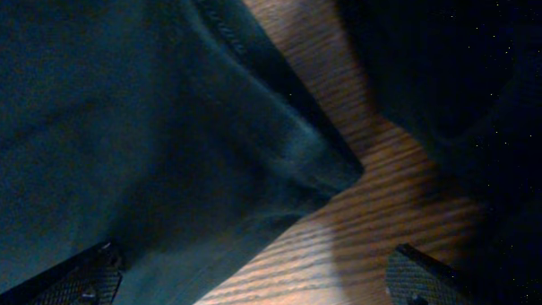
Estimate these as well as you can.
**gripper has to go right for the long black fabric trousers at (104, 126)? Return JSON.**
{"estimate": false}

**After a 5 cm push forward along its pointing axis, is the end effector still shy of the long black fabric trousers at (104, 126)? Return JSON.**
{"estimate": false}

